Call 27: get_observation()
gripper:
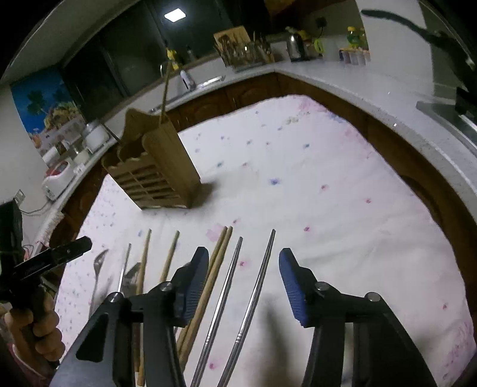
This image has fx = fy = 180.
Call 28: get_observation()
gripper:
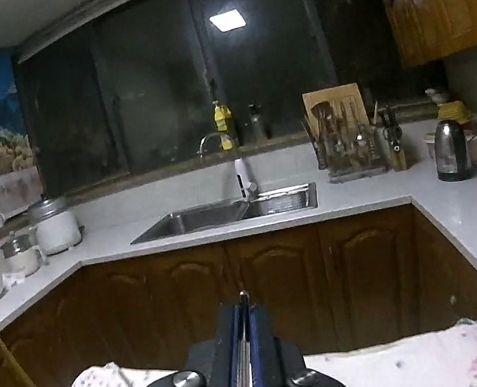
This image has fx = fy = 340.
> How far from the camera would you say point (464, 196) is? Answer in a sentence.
Measured from the camera, point (464, 196) is 87.4 cm away.
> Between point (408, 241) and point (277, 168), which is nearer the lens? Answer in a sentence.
Between point (408, 241) and point (277, 168), the nearer to the camera turns out to be point (408, 241).
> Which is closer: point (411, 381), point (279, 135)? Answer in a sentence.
Of point (411, 381) and point (279, 135), the shallower in depth is point (411, 381).
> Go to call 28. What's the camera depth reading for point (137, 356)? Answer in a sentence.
From the lens, point (137, 356) is about 139.3 cm away.
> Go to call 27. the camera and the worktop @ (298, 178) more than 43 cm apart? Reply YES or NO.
NO
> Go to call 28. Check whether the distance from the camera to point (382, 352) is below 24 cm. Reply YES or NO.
NO
